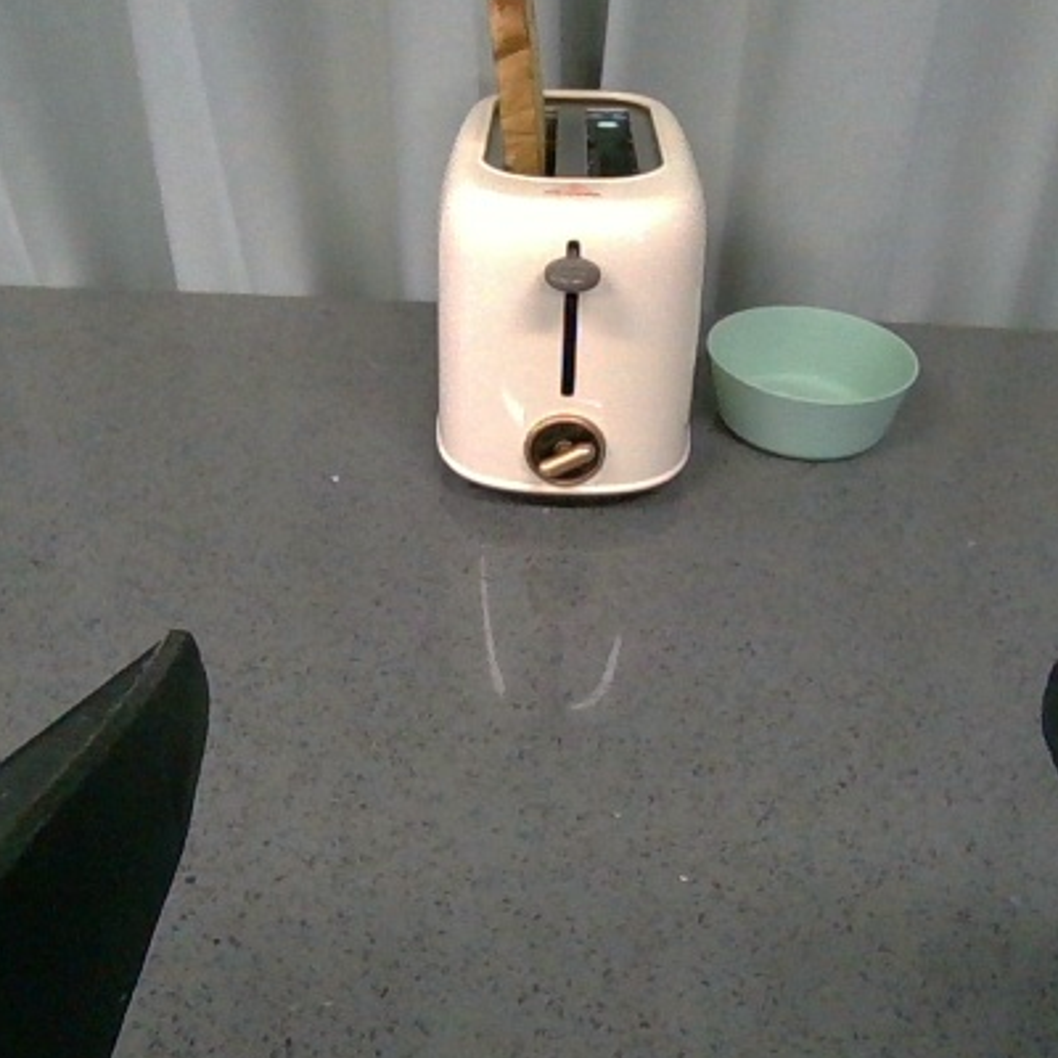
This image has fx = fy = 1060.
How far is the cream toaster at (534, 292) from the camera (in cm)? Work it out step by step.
True size ≈ 12.1 cm
Endpoints: (439, 291), (698, 295)
Size in pixels = √((698 − 439)² + (295 − 291)²) = 259 px
Distance = focal length × true size / size in pixels = 1060 × 12.1 / 259 = 49.5 cm
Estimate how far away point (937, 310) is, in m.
0.76
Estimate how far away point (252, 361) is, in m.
0.69
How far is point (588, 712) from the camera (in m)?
0.43
